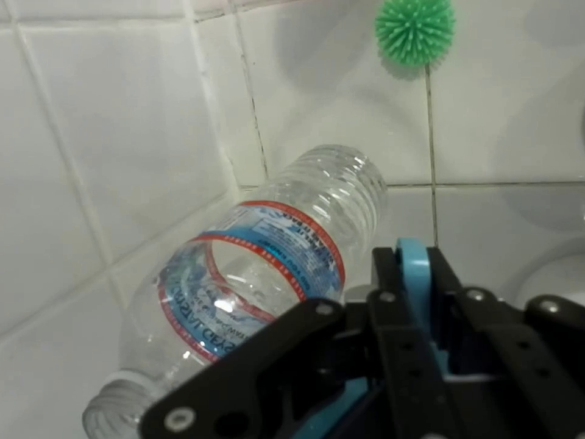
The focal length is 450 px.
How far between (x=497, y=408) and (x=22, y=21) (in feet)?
0.745

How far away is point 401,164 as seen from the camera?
0.264 metres

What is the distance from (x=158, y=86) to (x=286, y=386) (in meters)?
0.214

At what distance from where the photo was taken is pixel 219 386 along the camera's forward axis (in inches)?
3.66

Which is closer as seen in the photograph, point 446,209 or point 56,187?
point 56,187

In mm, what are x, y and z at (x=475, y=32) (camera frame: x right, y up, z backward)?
(93, 95, -220)

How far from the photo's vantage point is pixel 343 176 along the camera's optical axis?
0.229 meters

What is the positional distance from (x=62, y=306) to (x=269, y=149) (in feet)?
0.495

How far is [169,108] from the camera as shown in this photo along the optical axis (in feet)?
0.894

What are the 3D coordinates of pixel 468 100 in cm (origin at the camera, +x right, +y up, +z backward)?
(9.5, 6.4, -23.4)

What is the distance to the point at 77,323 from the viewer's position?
22.1cm

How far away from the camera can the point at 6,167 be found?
0.193m

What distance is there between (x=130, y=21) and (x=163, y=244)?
124 mm

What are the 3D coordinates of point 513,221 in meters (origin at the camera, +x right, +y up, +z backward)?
(0.128, -0.001, -0.248)

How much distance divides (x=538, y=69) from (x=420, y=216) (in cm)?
10.3

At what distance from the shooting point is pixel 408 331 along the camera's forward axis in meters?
0.101

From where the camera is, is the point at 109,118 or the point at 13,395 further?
the point at 109,118

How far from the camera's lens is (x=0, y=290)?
191mm

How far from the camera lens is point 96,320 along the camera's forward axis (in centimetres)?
23.0

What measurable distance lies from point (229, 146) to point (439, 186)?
0.143 meters

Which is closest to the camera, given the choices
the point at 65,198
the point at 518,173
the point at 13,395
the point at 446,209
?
the point at 13,395

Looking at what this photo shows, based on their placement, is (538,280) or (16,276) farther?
(538,280)

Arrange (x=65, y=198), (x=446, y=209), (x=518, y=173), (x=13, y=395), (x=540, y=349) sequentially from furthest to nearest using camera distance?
(x=446, y=209) > (x=518, y=173) > (x=65, y=198) > (x=13, y=395) > (x=540, y=349)
